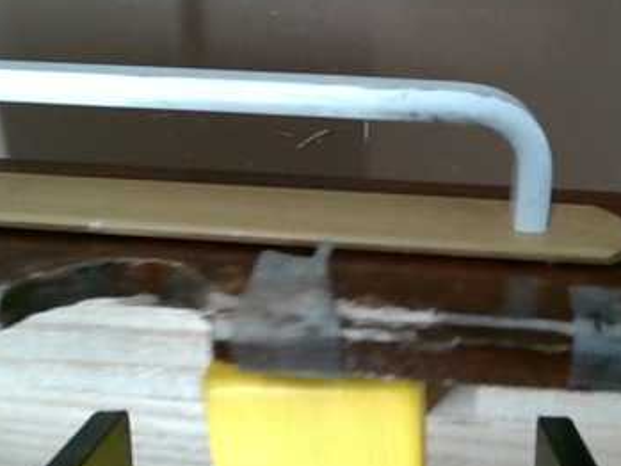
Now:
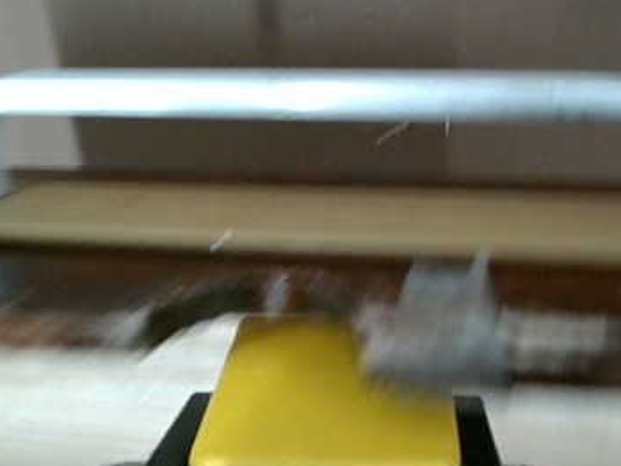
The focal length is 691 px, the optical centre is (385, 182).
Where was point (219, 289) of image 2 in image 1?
[80, 273]
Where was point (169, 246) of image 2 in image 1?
[48, 230]
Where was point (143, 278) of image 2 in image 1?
[16, 258]
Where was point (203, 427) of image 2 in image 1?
moved
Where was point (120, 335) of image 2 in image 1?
out of view
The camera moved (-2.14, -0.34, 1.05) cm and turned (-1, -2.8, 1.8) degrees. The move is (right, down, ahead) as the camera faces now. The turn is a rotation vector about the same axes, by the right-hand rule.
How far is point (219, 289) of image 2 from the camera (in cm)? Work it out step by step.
Match in image 1: (80, 273)
Lens distortion: small
Without the rotation = (80, 273) rotated by (1, 2.8, -1.8) degrees = (123, 268)
Parallax in x = 123 − 219 = -96 px
Pixels from centre = 123 − 385 = -262 px
Depth = (focal length × move right − pixels from centre × move ahead) / parallax = (691 × (-2.14) − (-262) × 1.05) / (-96) = (-1478.74 − (-275.1)) / (-96) = -1203.64 / (-96) = 12.5 cm
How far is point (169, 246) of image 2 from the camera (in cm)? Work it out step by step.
Match in image 1: (48, 230)
Lens distortion: small
Without the rotation = (48, 230) rotated by (1, 2.8, -1.8) degrees = (91, 227)
Parallax in x = 91 − 169 = -78 px
Pixels from centre = 91 − 385 = -294 px
Depth = (focal length × move right − pixels from centre × move ahead) / parallax = (691 × (-2.14) − (-294) × 1.05) / (-78) = (-1478.74 − (-308.7)) / (-78) = -1170.04 / (-78) = 15.0 cm
